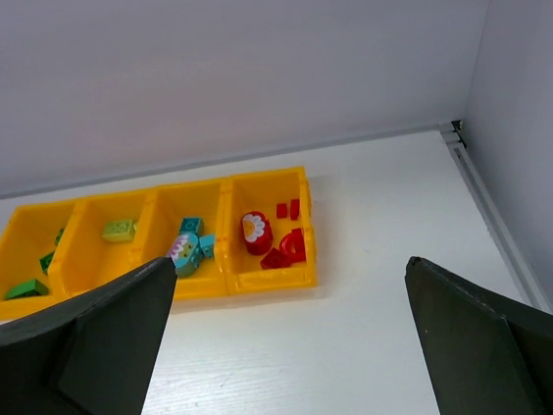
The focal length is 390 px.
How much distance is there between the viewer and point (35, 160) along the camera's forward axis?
2.511 ft

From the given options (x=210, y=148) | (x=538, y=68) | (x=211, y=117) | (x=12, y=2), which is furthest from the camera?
(x=210, y=148)

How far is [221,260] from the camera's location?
510mm

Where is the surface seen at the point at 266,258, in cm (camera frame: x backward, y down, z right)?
(-55.0, 7.2, -1.4)

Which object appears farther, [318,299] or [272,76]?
[272,76]

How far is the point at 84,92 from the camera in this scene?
65.6 cm

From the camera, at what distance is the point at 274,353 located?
1.592 ft

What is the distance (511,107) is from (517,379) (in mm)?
568

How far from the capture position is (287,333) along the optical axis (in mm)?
499

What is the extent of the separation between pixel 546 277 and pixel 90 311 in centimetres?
57.5

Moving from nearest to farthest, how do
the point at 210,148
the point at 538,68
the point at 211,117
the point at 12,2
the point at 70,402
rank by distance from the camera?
the point at 70,402 < the point at 538,68 < the point at 12,2 < the point at 211,117 < the point at 210,148

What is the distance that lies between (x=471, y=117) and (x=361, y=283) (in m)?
0.377

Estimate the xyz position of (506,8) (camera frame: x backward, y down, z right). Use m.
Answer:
(-0.512, -0.270, 0.312)

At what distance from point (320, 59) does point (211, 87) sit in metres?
0.187

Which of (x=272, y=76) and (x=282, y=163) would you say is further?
(x=282, y=163)

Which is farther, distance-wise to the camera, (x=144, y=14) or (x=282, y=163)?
(x=282, y=163)

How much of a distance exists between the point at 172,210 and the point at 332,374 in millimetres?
357

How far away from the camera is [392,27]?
1.923 feet

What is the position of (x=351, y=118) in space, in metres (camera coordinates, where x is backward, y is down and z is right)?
(-0.709, -0.164, 0.138)

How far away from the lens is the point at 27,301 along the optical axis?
1.815 ft

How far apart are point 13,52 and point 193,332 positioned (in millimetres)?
506

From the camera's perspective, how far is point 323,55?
2.028 ft

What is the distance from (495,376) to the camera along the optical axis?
0.266 ft
